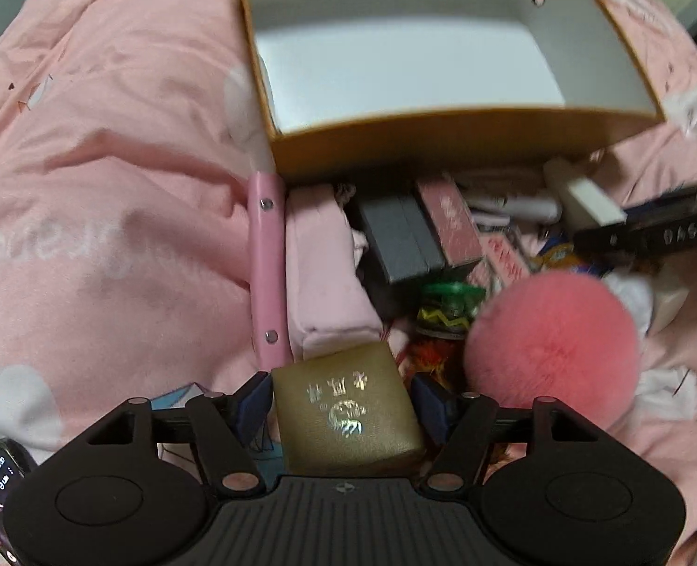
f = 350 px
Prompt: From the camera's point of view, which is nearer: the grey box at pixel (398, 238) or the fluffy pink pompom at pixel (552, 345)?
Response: fluffy pink pompom

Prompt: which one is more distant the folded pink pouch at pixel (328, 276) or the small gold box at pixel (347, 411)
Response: folded pink pouch

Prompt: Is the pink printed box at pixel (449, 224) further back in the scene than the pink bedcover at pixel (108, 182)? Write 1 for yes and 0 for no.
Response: 1

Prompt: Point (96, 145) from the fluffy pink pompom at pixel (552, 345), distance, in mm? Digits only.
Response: 239

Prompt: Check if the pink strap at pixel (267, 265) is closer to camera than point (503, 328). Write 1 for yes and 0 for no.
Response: 0

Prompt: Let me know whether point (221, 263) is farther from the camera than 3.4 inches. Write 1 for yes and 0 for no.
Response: 1

